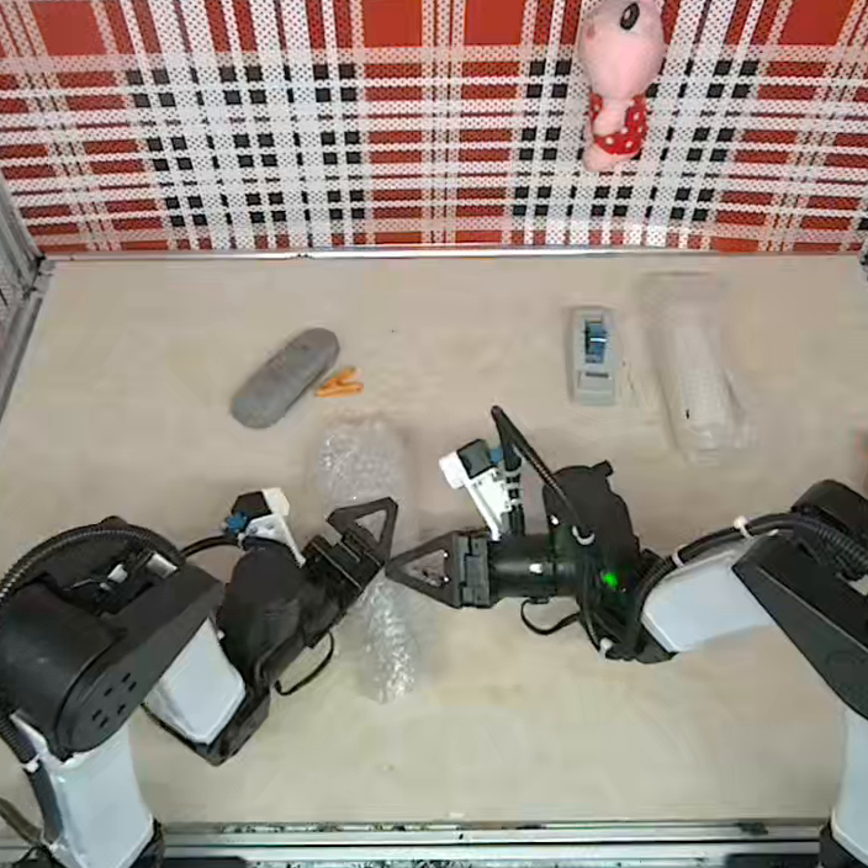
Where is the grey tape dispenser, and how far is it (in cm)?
(593, 333), 107.1 cm
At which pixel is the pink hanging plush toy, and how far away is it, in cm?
(617, 53), 92.5 cm
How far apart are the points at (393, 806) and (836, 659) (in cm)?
46.3
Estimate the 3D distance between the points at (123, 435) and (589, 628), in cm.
59.9
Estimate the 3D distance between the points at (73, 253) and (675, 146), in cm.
83.6
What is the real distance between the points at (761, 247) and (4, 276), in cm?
105.3
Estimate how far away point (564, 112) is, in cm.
112.0
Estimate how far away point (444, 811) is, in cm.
79.9
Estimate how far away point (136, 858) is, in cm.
64.7
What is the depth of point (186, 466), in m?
1.038
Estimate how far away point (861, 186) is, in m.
1.197
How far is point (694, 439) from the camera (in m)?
0.992
